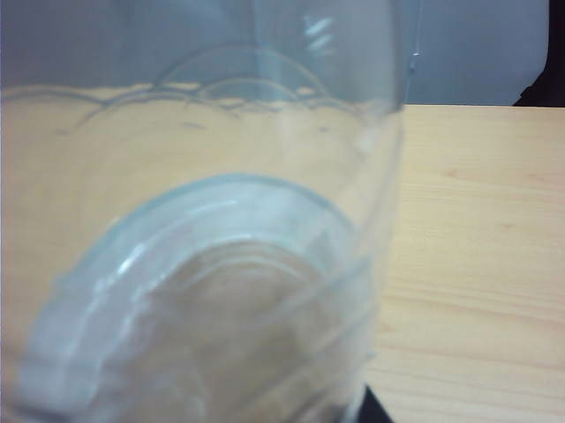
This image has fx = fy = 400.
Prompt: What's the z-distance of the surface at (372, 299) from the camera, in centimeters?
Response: 23.6

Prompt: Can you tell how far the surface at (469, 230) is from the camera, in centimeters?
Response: 29.0

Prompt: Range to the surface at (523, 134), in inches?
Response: 16.9

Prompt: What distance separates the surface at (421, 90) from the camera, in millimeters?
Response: 1582

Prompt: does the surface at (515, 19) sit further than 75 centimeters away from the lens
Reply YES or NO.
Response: YES

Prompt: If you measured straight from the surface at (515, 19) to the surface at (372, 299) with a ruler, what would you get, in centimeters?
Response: 153.5

